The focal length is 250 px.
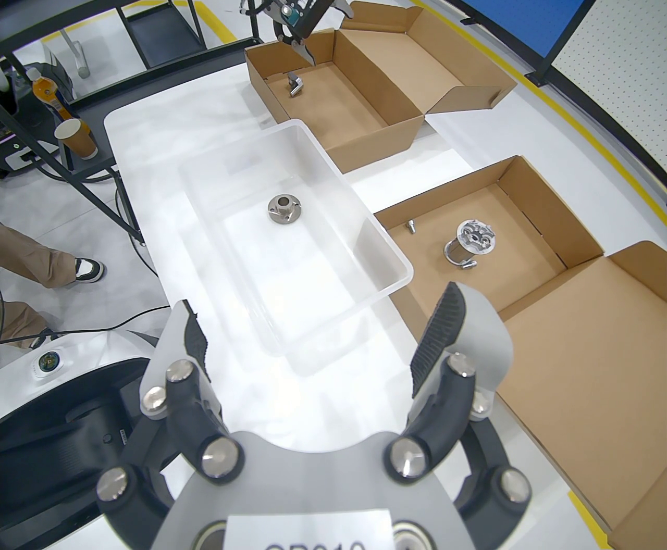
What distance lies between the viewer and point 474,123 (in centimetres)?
139.0

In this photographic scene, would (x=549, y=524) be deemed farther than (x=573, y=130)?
No

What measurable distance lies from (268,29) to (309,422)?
2241mm

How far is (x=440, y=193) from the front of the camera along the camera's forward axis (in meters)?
0.410

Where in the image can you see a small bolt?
(411, 225)

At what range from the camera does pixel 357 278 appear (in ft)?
1.273

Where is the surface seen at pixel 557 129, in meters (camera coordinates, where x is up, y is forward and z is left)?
(0.898, 1.416, -1.452)

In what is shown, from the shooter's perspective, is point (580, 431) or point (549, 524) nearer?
point (580, 431)

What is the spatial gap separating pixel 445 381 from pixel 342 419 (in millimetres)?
296

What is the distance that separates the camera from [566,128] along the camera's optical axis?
1.429 meters

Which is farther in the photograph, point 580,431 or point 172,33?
point 172,33

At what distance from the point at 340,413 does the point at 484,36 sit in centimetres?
251.7

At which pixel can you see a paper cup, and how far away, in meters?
[78,137], 0.620 meters

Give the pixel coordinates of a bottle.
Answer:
(49, 96)

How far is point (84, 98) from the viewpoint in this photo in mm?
713

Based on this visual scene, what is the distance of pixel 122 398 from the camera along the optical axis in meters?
0.608

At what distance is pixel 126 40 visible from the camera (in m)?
1.435

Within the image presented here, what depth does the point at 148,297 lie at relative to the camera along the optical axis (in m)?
0.914

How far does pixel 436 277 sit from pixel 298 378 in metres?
0.256

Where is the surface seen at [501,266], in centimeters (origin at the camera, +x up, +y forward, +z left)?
(0.9, 40.5, -29.4)
